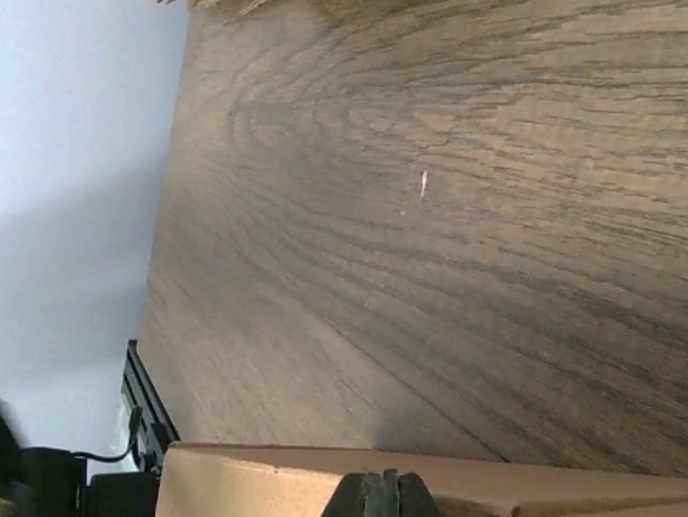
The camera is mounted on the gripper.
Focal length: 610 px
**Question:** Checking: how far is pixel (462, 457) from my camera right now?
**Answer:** 0.217 m

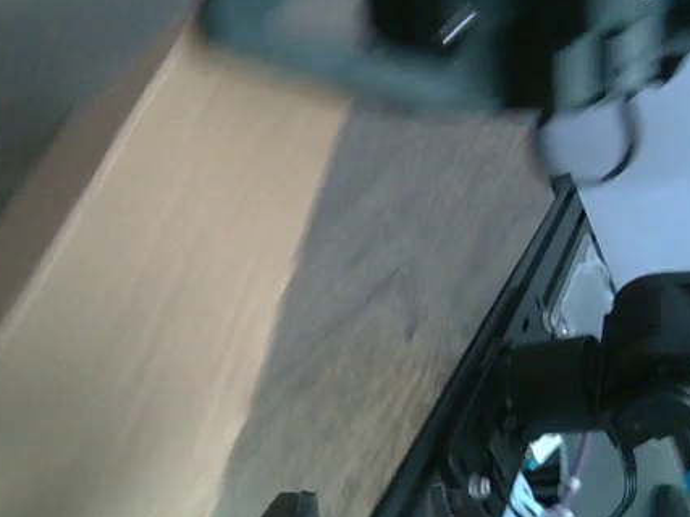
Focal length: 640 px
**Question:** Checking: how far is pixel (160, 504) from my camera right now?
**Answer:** 0.120 m

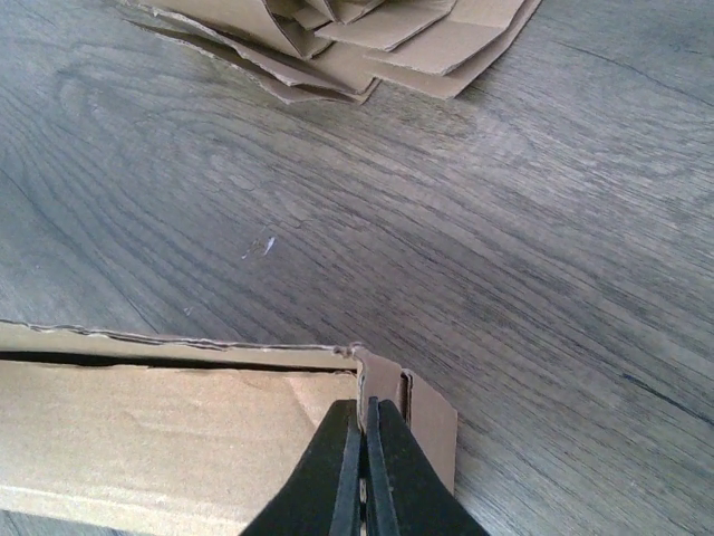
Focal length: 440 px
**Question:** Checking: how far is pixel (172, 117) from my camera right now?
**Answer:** 0.319 m

